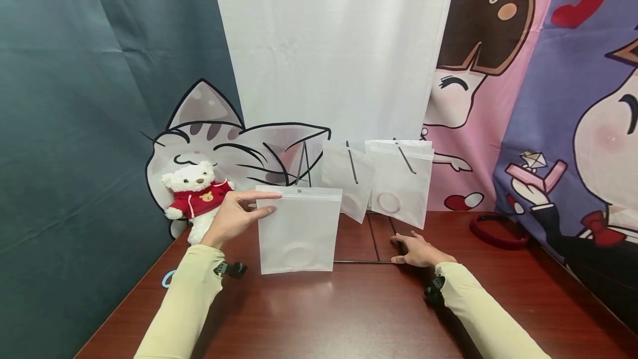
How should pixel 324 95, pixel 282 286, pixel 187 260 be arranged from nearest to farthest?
pixel 187 260 → pixel 282 286 → pixel 324 95

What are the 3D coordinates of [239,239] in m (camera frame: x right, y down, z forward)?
(-0.196, 0.158, 0.562)

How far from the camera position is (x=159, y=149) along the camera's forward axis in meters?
0.640

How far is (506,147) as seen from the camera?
0.611m

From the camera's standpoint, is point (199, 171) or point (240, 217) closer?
point (240, 217)

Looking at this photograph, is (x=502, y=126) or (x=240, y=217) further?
(x=502, y=126)

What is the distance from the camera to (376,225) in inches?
27.91

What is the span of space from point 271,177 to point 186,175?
24.0 centimetres

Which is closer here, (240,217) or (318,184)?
(240,217)

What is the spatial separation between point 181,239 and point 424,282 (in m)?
0.661

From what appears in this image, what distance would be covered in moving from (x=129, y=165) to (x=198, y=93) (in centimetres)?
26.1

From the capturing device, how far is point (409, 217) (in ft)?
2.025

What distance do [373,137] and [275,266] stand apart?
43.4 cm

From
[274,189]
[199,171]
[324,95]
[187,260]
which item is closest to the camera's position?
[187,260]

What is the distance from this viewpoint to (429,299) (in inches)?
18.68

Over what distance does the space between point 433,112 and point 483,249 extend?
0.417 m

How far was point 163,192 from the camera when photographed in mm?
654

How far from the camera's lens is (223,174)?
767 millimetres

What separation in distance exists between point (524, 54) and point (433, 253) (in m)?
0.527

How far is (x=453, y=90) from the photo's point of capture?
58.1 centimetres

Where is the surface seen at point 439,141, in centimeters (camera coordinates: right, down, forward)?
(33.7, -12.2, 65.5)

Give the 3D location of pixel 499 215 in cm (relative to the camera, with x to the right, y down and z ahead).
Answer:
(55.4, 12.3, 72.0)

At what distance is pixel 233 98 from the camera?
24.50 inches
